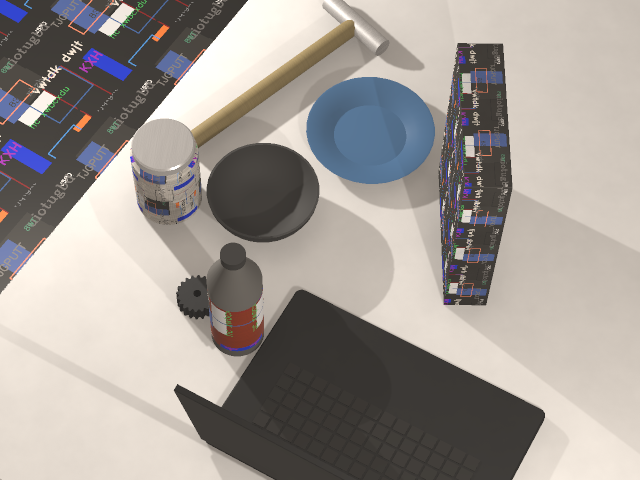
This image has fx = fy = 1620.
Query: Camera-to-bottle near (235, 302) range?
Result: 190 cm
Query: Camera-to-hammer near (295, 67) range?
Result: 222 cm
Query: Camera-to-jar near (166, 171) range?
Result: 200 cm
